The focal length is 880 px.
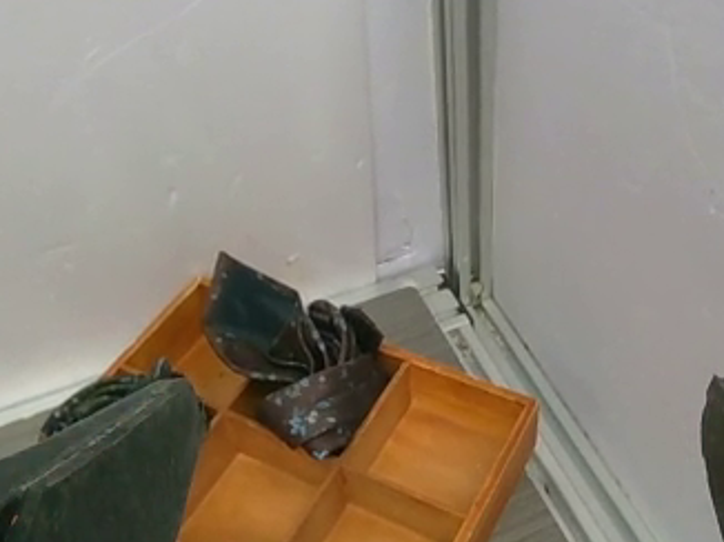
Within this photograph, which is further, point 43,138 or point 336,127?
point 336,127

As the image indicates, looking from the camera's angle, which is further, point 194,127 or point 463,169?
point 463,169

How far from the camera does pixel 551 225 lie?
546mm

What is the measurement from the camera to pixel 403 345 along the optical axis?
2.038 ft

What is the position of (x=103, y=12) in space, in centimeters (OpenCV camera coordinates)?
(-13.7, -13.8, 48.8)

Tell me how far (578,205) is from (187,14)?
0.809 ft

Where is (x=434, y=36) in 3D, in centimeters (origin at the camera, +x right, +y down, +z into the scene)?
(4.7, -15.0, 56.3)

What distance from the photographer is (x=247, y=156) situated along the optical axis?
578mm

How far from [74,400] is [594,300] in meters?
0.32

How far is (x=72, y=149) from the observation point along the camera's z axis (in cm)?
53.4

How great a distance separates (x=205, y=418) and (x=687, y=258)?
302 mm

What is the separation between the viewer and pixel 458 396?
0.55 metres

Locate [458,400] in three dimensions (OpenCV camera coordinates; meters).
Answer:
(0.062, 0.083, 0.550)

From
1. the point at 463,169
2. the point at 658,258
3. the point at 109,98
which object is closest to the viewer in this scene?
the point at 658,258

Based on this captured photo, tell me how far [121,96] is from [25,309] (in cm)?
16.7

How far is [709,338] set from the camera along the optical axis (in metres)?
0.41

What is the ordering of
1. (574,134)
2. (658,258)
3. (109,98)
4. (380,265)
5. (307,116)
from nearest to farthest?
(658,258)
(574,134)
(109,98)
(307,116)
(380,265)

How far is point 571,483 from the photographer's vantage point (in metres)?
0.56

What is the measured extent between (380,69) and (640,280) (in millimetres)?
222

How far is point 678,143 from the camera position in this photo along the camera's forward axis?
15.26 inches

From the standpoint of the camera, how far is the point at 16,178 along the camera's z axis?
21.02 inches

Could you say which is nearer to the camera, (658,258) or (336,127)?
(658,258)

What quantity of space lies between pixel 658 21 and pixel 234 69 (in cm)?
26.0
